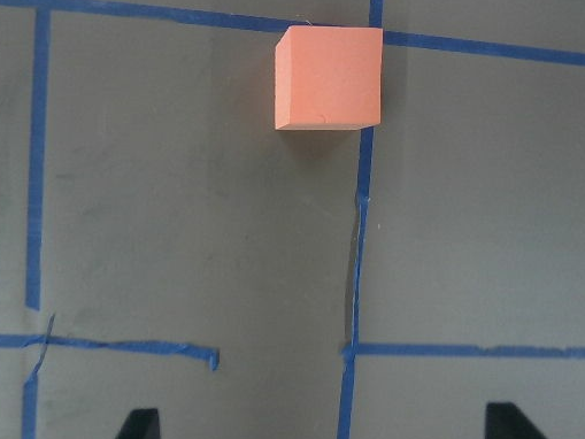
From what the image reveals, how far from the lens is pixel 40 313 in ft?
1.242

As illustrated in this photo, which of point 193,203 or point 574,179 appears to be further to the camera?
point 574,179

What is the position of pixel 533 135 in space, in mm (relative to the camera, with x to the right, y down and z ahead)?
(191, -67, 429)

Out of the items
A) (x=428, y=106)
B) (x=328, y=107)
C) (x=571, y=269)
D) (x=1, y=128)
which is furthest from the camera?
(x=571, y=269)

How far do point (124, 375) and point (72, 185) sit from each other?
0.473 ft

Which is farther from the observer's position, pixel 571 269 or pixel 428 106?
pixel 571 269

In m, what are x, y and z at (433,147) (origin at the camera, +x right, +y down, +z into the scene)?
(0.109, -0.056, 0.416)

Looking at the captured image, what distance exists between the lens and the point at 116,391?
1.286ft

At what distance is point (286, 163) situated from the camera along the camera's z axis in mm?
399

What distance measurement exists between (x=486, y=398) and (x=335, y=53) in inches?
11.92

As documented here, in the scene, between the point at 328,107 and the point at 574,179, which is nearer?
the point at 328,107

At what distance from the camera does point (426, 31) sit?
408mm

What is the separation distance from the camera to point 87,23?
368 millimetres

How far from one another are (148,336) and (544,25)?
386 millimetres

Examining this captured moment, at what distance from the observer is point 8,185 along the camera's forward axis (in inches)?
14.49

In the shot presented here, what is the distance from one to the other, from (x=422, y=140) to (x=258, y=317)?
0.185m

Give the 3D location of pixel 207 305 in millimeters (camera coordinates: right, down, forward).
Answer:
(-64, 64, 398)

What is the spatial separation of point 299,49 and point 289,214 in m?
0.122

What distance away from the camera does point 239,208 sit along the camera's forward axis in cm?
39.6

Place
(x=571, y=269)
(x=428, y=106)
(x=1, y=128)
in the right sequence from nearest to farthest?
(x=1, y=128), (x=428, y=106), (x=571, y=269)

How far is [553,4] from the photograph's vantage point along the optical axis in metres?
0.421

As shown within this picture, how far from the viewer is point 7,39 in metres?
0.360

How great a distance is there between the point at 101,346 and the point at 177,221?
108mm
